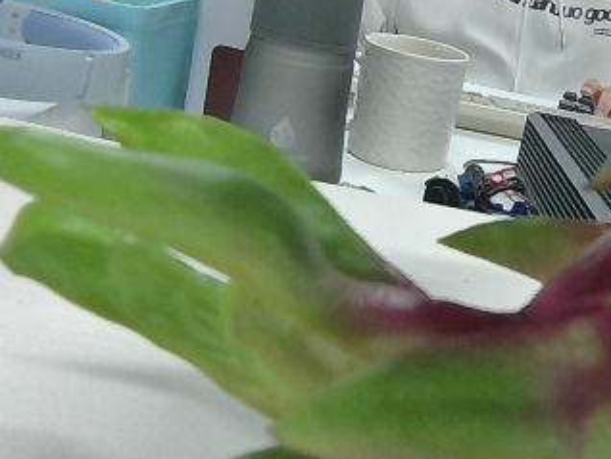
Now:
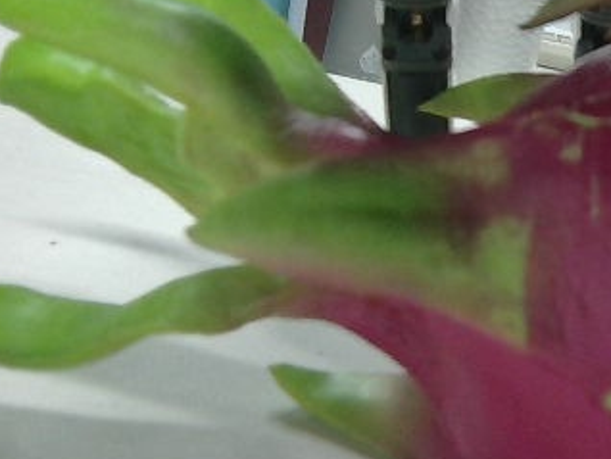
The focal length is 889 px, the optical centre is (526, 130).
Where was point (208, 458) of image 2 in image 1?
out of view
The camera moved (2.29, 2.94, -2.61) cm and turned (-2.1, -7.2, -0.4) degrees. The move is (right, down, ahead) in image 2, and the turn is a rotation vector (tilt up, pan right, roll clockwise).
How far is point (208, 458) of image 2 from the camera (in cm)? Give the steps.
Same point in image 1: out of view, so can't triangulate
Estimated depth ≈ 17.1 cm
